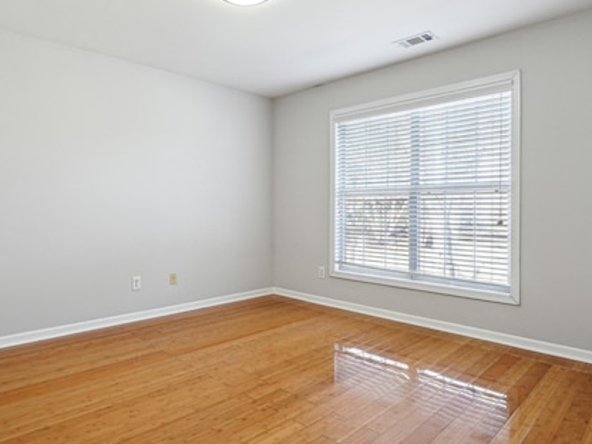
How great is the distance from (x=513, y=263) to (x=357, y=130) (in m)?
1.97

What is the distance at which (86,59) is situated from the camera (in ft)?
11.5

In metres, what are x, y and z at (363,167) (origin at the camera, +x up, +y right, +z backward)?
(0.59, 0.69, -4.61)

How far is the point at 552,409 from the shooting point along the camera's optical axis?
8.30 feet

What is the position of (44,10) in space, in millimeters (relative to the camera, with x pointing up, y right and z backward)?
(1521, -1805, -2791)

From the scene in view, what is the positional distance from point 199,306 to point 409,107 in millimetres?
2958

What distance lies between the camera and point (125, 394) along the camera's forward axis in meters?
2.41

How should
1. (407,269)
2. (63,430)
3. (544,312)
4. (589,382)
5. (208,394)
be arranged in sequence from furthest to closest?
(407,269), (544,312), (589,382), (208,394), (63,430)

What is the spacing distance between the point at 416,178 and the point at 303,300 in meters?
1.92

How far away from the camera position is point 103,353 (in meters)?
3.06

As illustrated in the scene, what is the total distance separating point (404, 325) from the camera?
13.6ft

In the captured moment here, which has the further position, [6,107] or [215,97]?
[215,97]

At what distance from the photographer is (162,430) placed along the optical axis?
6.73ft

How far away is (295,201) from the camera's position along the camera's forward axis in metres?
5.20

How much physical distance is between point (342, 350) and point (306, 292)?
5.80 ft

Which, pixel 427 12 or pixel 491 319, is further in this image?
pixel 491 319

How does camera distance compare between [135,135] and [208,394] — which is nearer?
[208,394]

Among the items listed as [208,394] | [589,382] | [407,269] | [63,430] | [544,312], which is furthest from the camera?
[407,269]

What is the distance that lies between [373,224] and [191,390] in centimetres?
268

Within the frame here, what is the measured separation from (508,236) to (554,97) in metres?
1.10

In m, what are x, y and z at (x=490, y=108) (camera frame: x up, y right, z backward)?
(0.95, 1.60, -3.74)

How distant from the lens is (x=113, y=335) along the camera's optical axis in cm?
350

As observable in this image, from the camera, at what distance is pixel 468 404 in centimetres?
253
